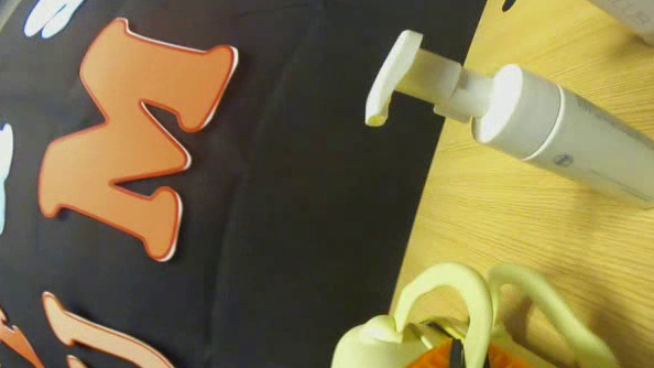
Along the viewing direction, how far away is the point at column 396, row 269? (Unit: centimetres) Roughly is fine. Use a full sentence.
The point at column 396, row 269 is at a depth of 61 cm.

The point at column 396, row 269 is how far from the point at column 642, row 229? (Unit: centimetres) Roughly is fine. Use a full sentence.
The distance from the point at column 642, row 229 to the point at column 396, row 269 is 49 cm.

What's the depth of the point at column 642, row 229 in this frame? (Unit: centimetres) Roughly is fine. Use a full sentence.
In this image, the depth of the point at column 642, row 229 is roughly 15 cm.

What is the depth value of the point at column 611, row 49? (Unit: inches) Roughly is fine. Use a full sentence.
The distance between the lens and the point at column 611, row 49 is 9 in.

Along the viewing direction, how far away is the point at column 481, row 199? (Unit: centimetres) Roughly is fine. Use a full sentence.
The distance from the camera to the point at column 481, row 199 is 40 cm.

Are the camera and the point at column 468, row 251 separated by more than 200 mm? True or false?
True.

